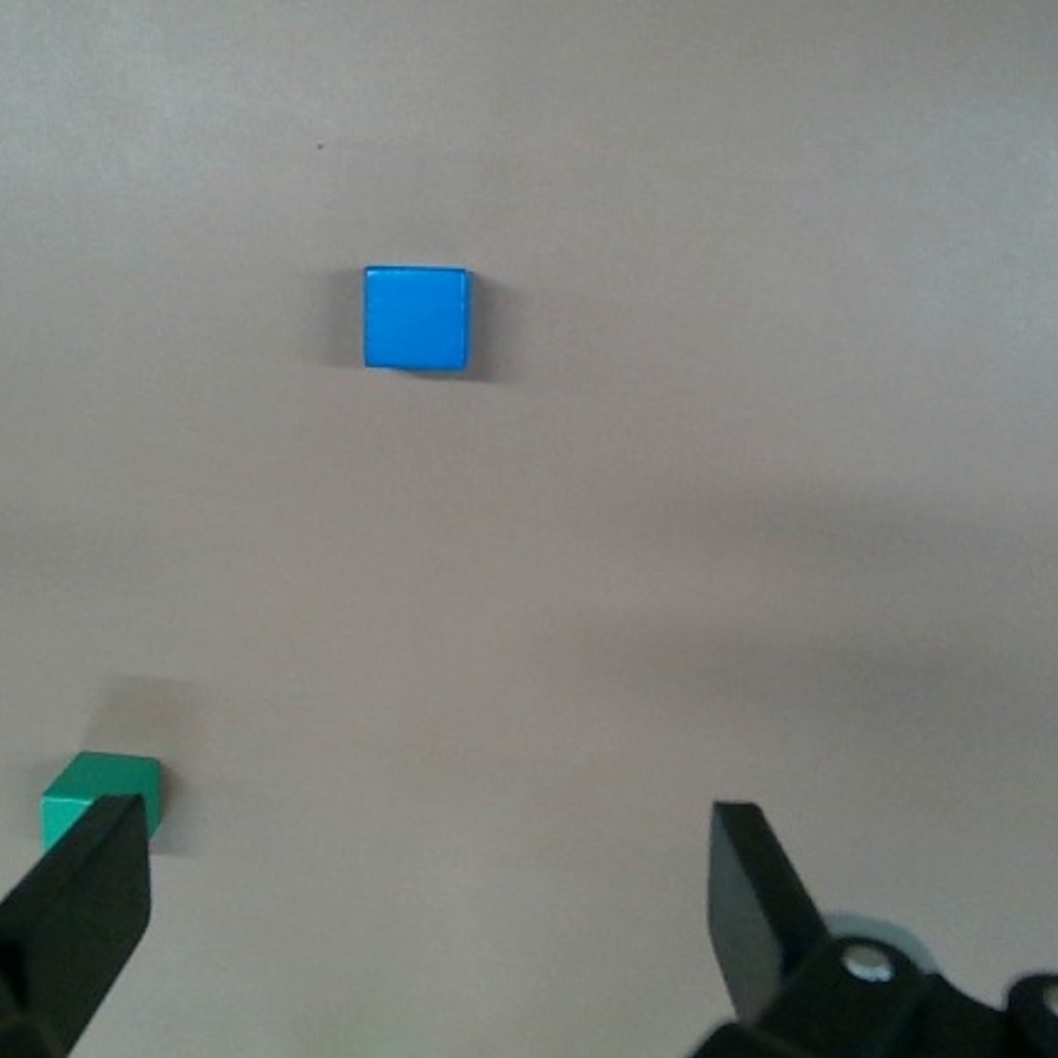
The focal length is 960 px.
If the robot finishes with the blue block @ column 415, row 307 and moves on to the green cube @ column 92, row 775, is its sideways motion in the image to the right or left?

left

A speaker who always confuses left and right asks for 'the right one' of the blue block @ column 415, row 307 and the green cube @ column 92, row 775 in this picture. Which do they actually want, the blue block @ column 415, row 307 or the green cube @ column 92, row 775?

the green cube

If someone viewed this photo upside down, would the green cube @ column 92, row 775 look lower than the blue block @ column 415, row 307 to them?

no

